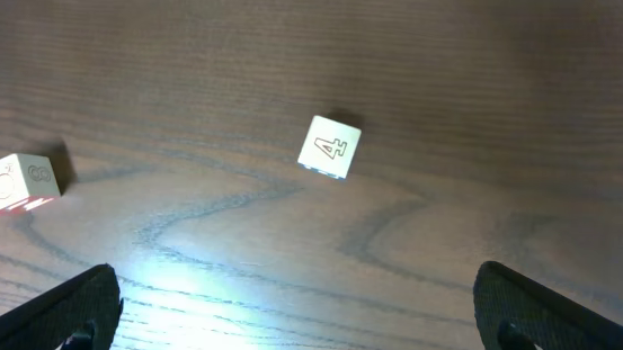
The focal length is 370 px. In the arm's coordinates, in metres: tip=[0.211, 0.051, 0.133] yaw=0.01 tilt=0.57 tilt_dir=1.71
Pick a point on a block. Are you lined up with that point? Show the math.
Block: pixel (17, 180)
Spot straight below the gripper: (311, 242)
Error right in the picture ≈ -0.185 m
Error up in the picture ≈ 0.038 m
Picture right, in the arm's axes = (cos(yaw), sin(yaw)) = (cos(0.01), sin(0.01)) = (1.000, 0.010)
Picture up, in the arm's axes = (-sin(yaw), cos(yaw)) = (-0.010, 1.000)
Move = error right * picture right + error up * picture up = -0.185 * (1.000, 0.010) + 0.038 * (-0.010, 1.000) = (-0.185, 0.036) m
New position = tip + move = (0.211, 0.051) + (-0.185, 0.036) = (0.026, 0.087) m
Distance to move = sqrt((-0.185)^2 + 0.036^2) = 0.188 m
Lined up (within 0.02 m)? 0.188 >= 0.02, so no
